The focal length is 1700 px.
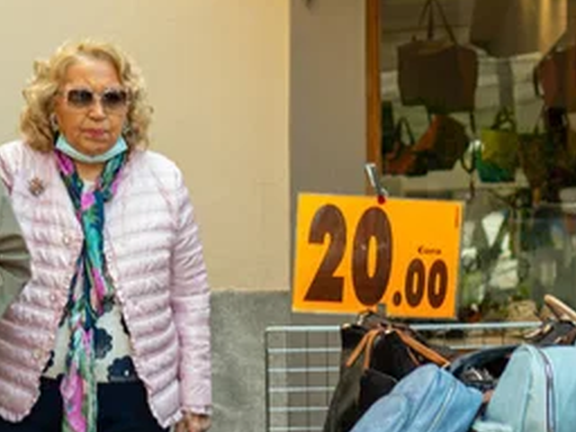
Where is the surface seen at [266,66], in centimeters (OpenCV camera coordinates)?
(-8, -57, 644)

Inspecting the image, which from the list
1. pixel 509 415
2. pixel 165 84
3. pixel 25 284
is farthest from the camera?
pixel 165 84

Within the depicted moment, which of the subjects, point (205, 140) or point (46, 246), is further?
point (205, 140)

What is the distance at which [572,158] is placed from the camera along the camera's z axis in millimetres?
7049

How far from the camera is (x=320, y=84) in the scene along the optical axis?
6358mm

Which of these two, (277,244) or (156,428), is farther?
(277,244)

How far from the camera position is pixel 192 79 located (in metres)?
6.41

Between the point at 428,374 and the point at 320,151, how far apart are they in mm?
2744

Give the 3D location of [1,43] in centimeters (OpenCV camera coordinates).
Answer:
(-107, -64, 628)

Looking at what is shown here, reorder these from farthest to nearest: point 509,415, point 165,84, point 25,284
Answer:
point 165,84 → point 25,284 → point 509,415

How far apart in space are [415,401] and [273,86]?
296 cm

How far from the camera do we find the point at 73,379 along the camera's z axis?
14.4 ft

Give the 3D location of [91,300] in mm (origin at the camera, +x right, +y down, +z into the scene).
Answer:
(-522, 224, 4484)

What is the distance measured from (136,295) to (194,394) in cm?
33

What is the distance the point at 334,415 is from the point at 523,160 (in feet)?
9.97

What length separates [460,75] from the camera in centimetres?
677

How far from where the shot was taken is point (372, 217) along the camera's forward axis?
452 cm

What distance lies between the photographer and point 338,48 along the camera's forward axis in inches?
250

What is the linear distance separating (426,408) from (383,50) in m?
3.04

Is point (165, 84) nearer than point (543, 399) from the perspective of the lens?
No

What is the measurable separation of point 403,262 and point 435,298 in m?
0.13

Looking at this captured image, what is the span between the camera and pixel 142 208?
4.59 meters

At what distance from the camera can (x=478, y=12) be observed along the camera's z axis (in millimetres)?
6800
